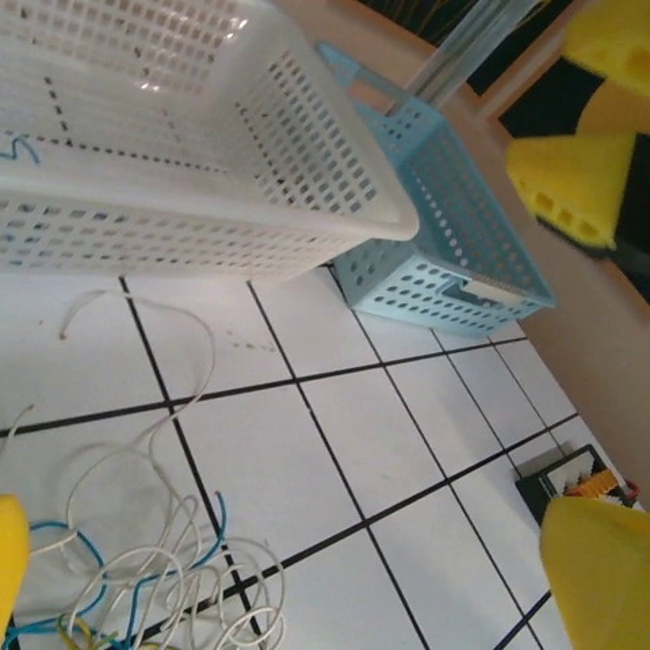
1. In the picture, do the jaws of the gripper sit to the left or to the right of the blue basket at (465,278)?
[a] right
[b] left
[b] left
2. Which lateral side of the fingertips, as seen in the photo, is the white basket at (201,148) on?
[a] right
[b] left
[b] left
